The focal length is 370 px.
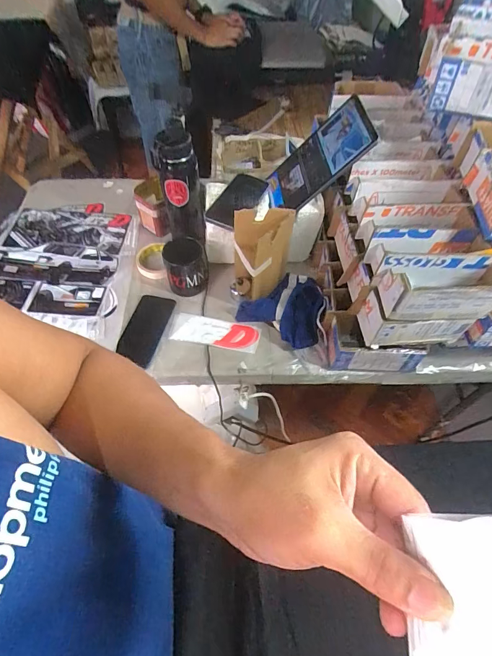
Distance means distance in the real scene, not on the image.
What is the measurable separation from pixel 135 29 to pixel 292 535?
5.317ft

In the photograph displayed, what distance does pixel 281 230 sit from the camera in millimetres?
679

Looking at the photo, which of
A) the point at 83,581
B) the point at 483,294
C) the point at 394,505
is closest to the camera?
the point at 394,505

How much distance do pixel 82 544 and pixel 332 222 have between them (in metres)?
0.718

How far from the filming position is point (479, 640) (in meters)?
0.154

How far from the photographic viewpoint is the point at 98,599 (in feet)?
0.822

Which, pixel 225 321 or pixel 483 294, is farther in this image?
pixel 225 321

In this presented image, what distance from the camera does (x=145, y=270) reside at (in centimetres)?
84.7

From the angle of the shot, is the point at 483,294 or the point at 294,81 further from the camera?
the point at 294,81

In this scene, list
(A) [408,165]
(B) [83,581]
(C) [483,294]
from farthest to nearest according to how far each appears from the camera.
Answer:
(A) [408,165], (C) [483,294], (B) [83,581]

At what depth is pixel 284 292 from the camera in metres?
0.786

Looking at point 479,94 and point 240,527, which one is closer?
point 240,527

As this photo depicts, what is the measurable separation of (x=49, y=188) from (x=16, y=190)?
3.977ft

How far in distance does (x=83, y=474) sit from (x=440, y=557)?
0.219 meters

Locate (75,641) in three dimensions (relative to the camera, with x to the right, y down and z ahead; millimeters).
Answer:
(-103, 191, 225)

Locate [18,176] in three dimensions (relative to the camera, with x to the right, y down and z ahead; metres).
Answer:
(-1.186, -0.789, 1.927)

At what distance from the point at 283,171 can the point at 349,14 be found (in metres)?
1.730

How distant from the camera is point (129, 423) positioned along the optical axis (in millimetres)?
286

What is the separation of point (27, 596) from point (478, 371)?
789 millimetres

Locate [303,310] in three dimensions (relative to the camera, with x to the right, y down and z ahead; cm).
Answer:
(11.7, -3.6, 74.7)

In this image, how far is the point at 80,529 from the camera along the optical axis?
0.238 m

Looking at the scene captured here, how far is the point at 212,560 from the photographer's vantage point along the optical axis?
16.71 inches

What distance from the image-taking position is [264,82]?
154.1 cm
